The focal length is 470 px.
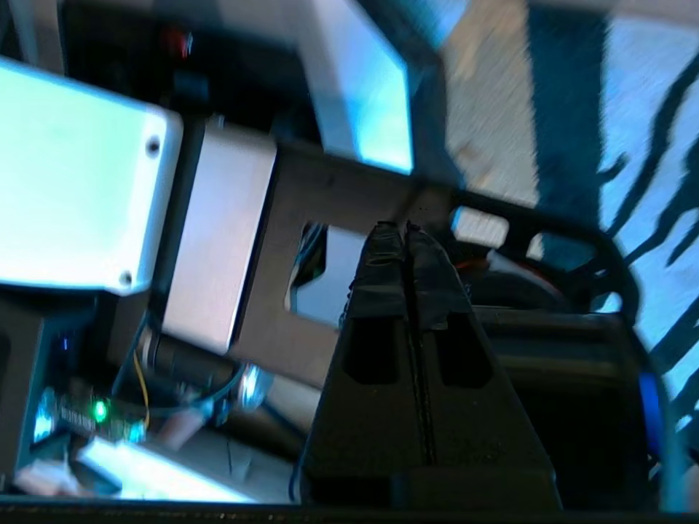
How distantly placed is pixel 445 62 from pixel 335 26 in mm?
271

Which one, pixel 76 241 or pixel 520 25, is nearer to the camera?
pixel 76 241

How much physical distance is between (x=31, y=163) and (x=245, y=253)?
0.129 m

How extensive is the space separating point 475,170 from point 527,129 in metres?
0.090

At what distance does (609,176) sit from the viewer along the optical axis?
0.616 meters

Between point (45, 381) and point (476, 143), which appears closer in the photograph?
point (45, 381)

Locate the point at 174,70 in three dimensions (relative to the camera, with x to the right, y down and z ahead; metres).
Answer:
(-0.171, -0.187, 0.458)

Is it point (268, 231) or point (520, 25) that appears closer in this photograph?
point (268, 231)

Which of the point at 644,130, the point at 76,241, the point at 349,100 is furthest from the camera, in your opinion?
the point at 644,130

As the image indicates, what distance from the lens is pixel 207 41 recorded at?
1.398 ft

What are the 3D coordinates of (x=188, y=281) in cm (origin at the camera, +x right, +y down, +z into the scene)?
(-11.3, 1.3, 33.1)

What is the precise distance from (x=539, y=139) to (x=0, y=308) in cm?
61.0

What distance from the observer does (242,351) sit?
332 millimetres

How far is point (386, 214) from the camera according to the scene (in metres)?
0.282

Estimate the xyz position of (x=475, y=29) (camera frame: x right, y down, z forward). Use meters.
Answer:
(0.153, -0.284, 0.566)

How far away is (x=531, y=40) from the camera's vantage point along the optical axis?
1.804 ft

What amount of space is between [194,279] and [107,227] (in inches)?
2.53

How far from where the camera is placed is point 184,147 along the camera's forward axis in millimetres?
312

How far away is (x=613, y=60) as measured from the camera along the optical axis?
21.06 inches

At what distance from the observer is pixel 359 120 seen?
42.4 cm

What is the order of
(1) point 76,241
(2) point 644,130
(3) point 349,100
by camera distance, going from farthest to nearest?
1. (2) point 644,130
2. (3) point 349,100
3. (1) point 76,241

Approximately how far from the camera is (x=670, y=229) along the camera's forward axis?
0.632 metres

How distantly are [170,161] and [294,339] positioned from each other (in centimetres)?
14.7
